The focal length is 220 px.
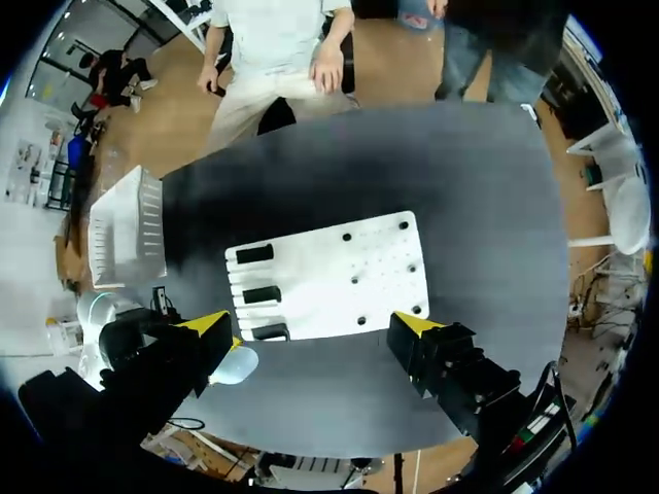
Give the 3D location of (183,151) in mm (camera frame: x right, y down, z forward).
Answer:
(-967, -641, 1267)

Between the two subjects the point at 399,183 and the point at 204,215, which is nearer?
the point at 399,183

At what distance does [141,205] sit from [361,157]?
41.8 cm

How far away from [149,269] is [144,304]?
15.3cm

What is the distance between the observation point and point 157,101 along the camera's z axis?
1426 millimetres

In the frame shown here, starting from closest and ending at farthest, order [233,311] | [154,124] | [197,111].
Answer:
[233,311] < [197,111] < [154,124]

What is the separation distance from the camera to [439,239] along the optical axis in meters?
0.28

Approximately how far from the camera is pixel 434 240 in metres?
0.28

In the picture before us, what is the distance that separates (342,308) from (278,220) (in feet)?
0.53

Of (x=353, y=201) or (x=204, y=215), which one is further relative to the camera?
(x=204, y=215)

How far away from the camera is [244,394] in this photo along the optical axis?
333 millimetres

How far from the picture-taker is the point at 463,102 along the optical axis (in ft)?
0.89

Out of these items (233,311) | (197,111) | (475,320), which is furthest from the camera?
(197,111)

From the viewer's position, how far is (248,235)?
13.32 inches

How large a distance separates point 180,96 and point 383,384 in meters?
2.29

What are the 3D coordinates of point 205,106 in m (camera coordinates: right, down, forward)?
(-0.849, -1.014, 1.260)

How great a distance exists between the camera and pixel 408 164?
293 millimetres

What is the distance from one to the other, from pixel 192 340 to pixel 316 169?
0.971 ft

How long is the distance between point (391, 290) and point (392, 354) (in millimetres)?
104

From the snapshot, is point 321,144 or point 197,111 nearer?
point 321,144

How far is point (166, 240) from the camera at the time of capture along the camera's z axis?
380 millimetres

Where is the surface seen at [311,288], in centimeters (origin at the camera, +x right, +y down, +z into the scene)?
(-0.9, 6.9, 30.7)

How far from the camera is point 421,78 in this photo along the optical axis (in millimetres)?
975
